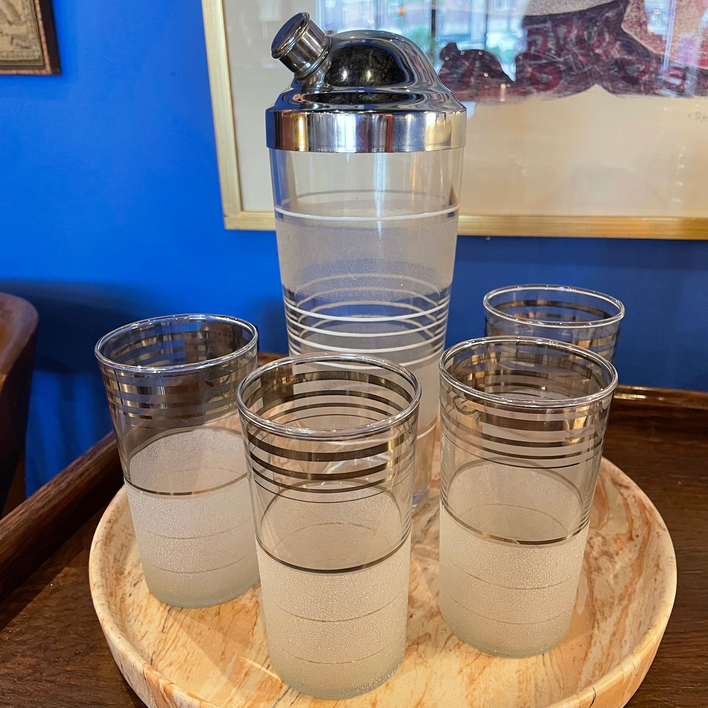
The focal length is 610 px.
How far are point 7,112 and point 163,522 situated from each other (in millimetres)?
619

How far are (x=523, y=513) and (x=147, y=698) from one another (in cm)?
24

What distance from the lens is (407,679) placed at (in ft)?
1.12

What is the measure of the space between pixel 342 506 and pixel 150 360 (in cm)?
18

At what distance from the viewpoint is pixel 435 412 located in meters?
0.47

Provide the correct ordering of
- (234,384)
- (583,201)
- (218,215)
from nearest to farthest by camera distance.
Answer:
(234,384)
(583,201)
(218,215)

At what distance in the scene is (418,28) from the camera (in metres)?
0.58

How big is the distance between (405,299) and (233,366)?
141 millimetres

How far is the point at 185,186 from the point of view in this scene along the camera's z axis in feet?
2.37

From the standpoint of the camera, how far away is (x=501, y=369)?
389 mm

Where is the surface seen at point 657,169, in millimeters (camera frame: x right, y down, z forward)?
(292, -177, 584)

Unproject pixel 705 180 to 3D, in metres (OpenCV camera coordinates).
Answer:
(0.34, -0.17, 0.58)

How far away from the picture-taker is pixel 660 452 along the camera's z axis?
566mm

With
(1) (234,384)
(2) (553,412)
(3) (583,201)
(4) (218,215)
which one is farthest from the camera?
(4) (218,215)

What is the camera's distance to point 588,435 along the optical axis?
1.06 ft

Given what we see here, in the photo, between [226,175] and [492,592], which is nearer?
[492,592]

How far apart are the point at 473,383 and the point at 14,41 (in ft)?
2.18

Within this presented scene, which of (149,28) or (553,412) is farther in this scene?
(149,28)

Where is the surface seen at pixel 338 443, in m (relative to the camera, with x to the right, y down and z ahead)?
(-0.01, 0.04, 0.28)

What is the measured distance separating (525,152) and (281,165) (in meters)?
0.28

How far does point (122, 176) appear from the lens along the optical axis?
73 centimetres

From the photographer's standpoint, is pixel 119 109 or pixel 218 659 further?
pixel 119 109

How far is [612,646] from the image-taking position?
0.36m
